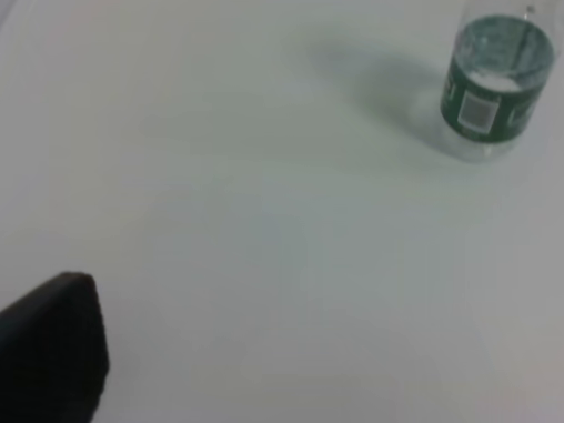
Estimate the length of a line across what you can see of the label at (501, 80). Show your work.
Actual size ≈ 5.3 cm
Endpoints: (451, 67), (541, 92)
Size in pixels = √((541 − 451)² + (92 − 67)²) = 93 px
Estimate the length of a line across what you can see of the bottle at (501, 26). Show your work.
Actual size ≈ 5.4 cm
Endpoints: (464, 14), (559, 45)
Size in pixels = √((559 − 464)² + (45 − 14)²) = 100 px
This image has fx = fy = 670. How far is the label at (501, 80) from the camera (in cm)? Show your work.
Distance from the camera = focal length × actual size ÷ size in pixels = 670 × 5.3 ÷ 93 = 38.2 cm
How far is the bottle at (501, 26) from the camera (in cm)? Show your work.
Distance from the camera = focal length × actual size ÷ size in pixels = 670 × 5.4 ÷ 100 = 36.2 cm
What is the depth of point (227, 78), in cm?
48.0
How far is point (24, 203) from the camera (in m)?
0.408
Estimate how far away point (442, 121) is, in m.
0.432
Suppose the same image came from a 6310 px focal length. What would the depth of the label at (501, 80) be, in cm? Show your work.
Distance from the camera = focal length × actual size ÷ size in pixels = 6310 × 5.3 ÷ 93 = 359.6 cm
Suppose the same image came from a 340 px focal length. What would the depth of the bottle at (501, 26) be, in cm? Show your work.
Distance from the camera = focal length × actual size ÷ size in pixels = 340 × 5.4 ÷ 100 = 18.4 cm
